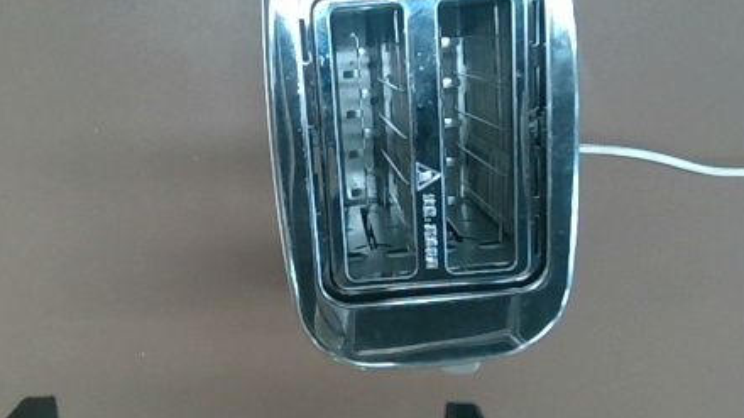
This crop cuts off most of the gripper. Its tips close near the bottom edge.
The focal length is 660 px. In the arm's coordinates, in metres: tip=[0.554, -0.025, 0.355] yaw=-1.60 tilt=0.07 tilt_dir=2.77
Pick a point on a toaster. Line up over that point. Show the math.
Toaster: pixel (425, 185)
Spot straight below the gripper: (283, 231)
Error right in the picture ≈ 0.072 m
Error up in the picture ≈ 0.024 m
Picture right, in the arm's axes = (cos(yaw), sin(yaw)) = (cos(-1.60), sin(-1.60)) = (-0.029, -1.000)
Picture up, in the arm's axes = (-sin(yaw), cos(yaw)) = (1.000, -0.029)
Move = error right × picture right + error up × picture up = 0.072 × (-0.029, -1.000) + 0.024 × (1.000, -0.029) = (0.022, -0.073) m
Goal = tip + move = (0.554, -0.025) + (0.022, -0.073) = (0.576, -0.098) m
Length of the move = √(0.022² + (-0.073)²) = 0.076 m
Already lined up (within 0.02 m)? 0.076 ≥ 0.02, so no
